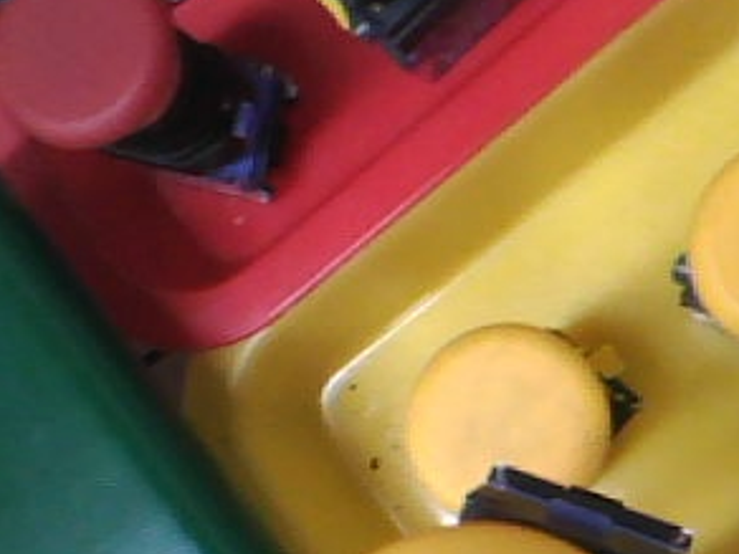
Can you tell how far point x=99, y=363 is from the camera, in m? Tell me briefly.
It's 0.260 meters away.
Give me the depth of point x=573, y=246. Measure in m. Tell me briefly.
0.301 meters from the camera.
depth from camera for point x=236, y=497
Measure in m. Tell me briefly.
I'd say 0.256 meters.
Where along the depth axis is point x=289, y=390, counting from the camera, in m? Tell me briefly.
Roughly 0.300 meters.
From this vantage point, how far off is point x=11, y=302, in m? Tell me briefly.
I'd estimate 0.263 meters.
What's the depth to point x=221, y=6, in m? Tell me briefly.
Its depth is about 0.329 meters.
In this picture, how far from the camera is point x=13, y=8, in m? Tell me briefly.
Its depth is about 0.259 meters.
